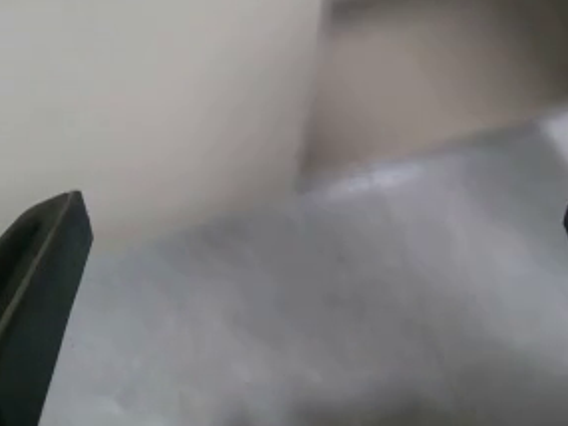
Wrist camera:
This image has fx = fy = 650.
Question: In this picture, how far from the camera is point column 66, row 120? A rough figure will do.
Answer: About 43 cm

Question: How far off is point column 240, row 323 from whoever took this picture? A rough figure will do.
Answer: About 74 cm

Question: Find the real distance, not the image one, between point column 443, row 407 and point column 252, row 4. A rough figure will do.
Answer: About 54 cm

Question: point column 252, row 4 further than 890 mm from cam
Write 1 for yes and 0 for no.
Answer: 0

